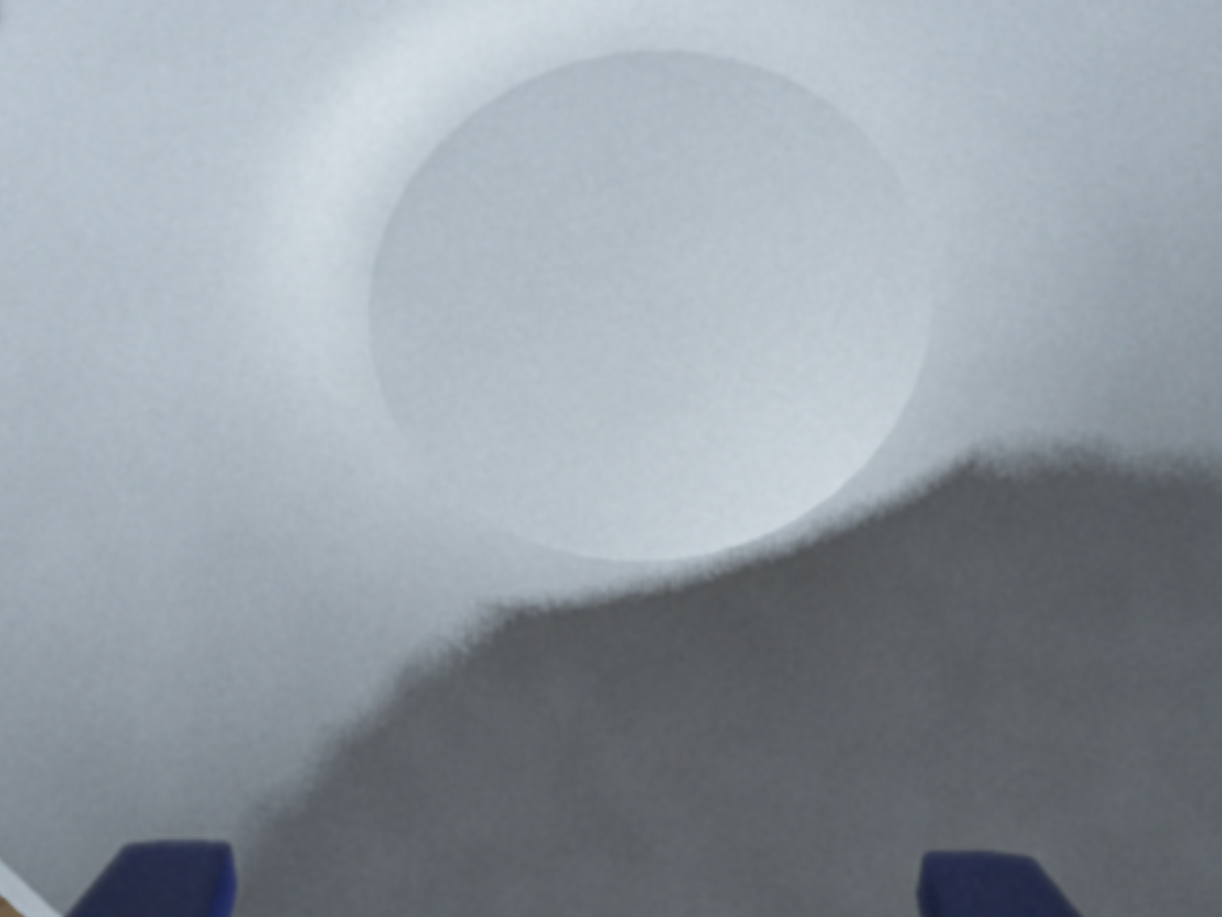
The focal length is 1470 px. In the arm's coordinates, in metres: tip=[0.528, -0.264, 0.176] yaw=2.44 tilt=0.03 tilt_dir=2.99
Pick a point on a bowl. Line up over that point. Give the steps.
Bowl: pixel (700, 367)
Going straight down, the gripper lands at: (559, 345)
Offset right in the image ≈ 0.015 m
Offset up in the image ≈ -0.003 m
Image right, in the arm's axes = (cos(yaw), sin(yaw)) = (cos(2.44), sin(2.44)) = (-0.764, 0.645)
Image up, in the arm's axes = (-sin(yaw), cos(yaw)) = (-0.645, -0.764)
Move = offset right × image right + offset up × image up = 0.015 × (-0.764, 0.645) + (-0.003) × (-0.645, -0.764) = (-0.010, 0.012) m
New position = tip + move = (0.528, -0.264) + (-0.010, 0.012) = (0.518, -0.252) m
Distance to move = √((-0.010)² + 0.012²) = 0.016 m
Already lined up (within 0.02 m)? 0.016 < 0.02, so yes
